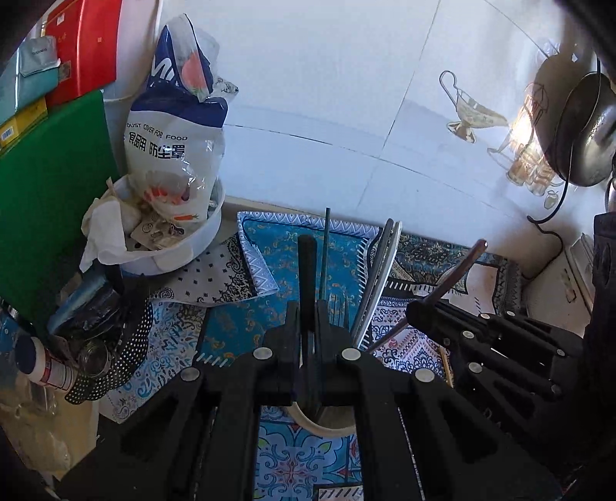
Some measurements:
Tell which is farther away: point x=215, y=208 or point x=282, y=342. point x=215, y=208
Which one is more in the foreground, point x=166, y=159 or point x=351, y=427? point x=351, y=427
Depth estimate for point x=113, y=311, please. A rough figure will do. 20 centimeters
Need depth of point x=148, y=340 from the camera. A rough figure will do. 21 centimeters
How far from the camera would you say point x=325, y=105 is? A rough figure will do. 25 centimeters
